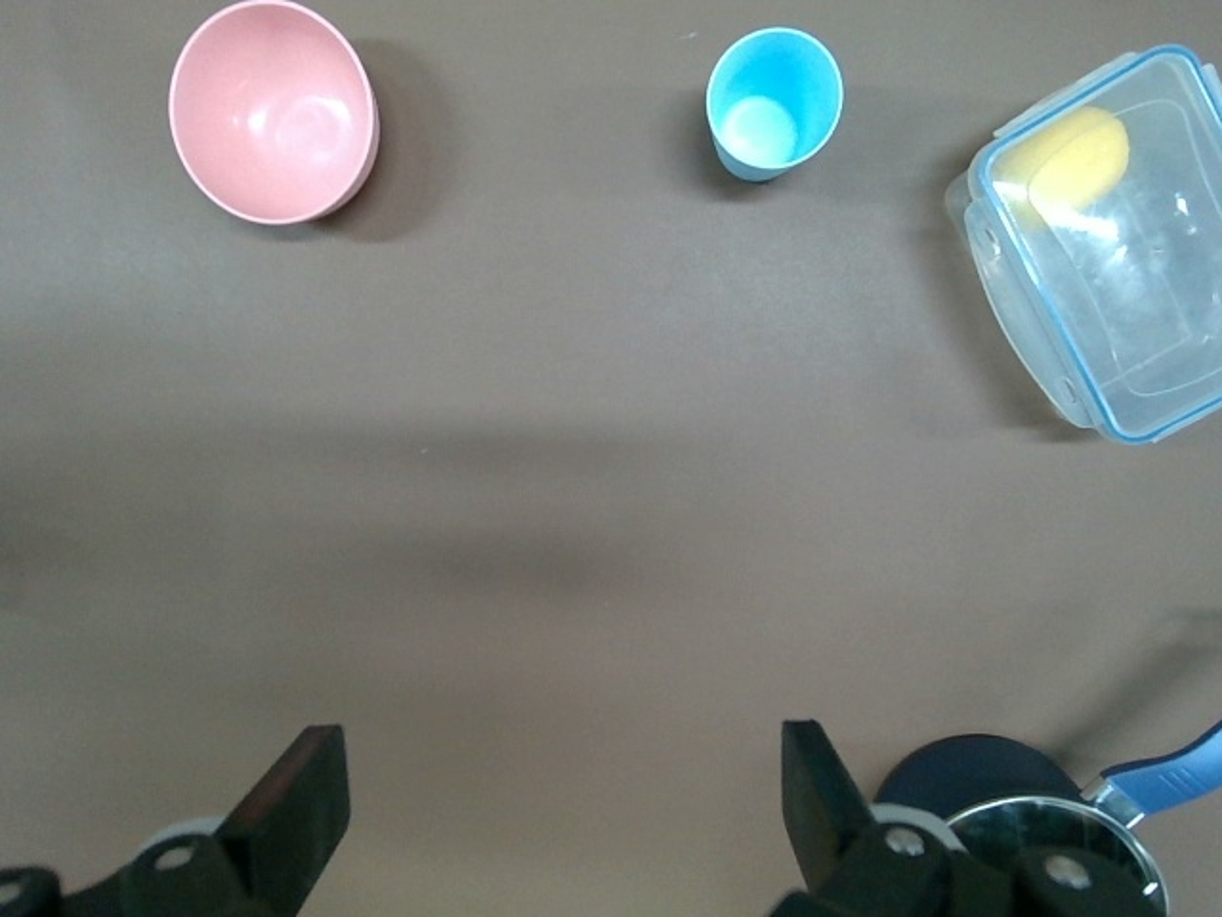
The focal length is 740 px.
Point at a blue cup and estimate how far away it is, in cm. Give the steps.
Position in the image: (774, 100)
Edges: (712, 130), (837, 68)
Apparent size = sqrt((837 - 712)**2 + (130 - 68)**2) = 140 px
Real size ~ 8.7 cm
Distance = focal length * real size / apparent size = 740 * 8.7 / 140 = 46.0 cm
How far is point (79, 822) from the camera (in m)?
0.62
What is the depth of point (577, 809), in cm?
58.2
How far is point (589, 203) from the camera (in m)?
0.51
